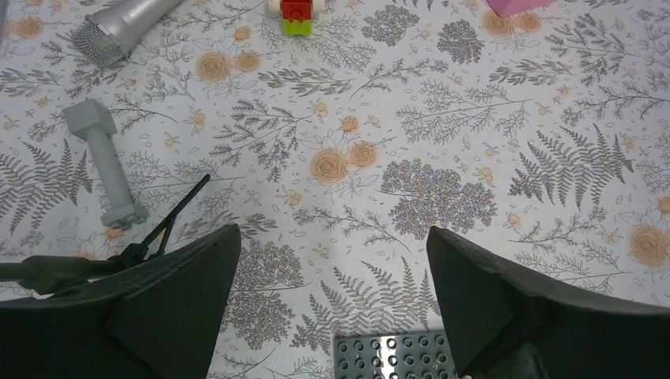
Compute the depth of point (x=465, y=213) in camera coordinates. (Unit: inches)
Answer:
14.7
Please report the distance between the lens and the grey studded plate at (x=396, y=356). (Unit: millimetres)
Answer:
331
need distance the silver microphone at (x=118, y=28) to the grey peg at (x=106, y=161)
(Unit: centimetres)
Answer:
14.6
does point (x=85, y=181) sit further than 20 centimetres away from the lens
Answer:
yes
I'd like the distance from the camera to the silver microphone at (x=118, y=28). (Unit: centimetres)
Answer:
36.1
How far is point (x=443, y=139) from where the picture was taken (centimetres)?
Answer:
39.1
